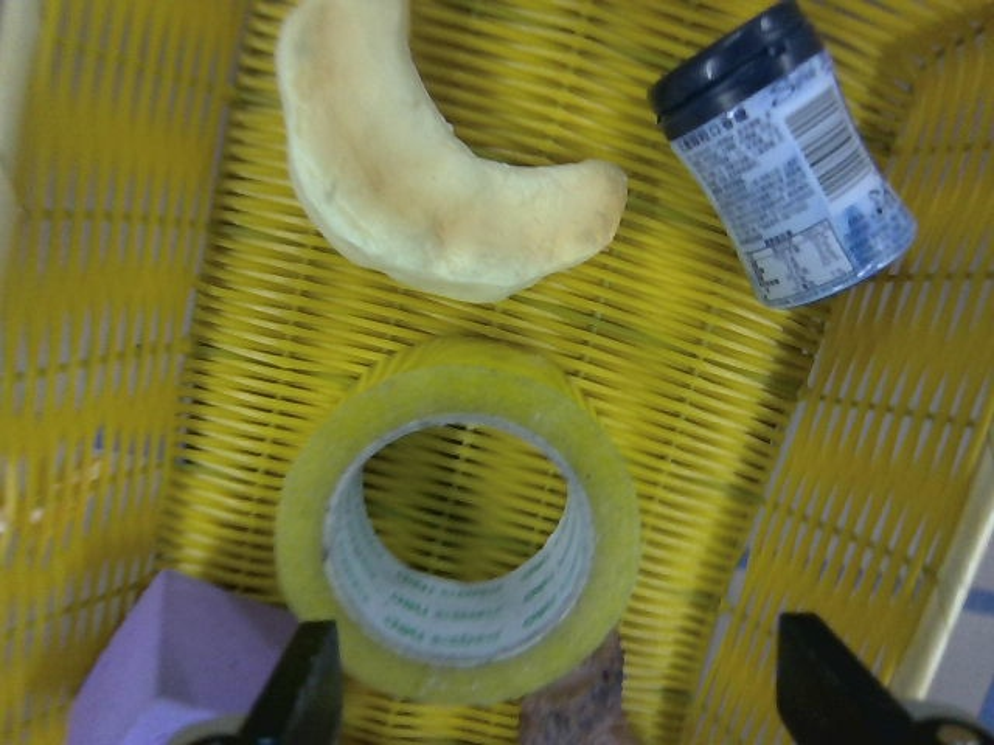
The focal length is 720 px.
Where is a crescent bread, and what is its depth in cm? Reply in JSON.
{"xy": [437, 187], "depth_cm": 20.8}
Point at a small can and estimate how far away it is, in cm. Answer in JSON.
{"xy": [785, 155], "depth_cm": 19.6}
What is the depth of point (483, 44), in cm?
22.9
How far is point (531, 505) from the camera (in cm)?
27.0
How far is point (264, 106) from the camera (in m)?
0.24
